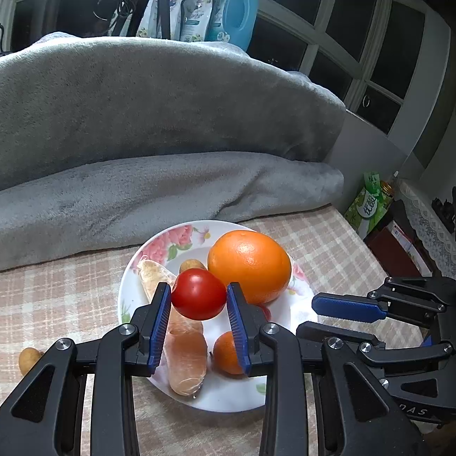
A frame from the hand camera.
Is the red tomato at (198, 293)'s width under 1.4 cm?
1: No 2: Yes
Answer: 1
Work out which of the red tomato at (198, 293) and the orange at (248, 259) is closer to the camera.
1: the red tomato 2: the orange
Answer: 1
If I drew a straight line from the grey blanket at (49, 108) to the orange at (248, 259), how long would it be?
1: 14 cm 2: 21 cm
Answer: 2
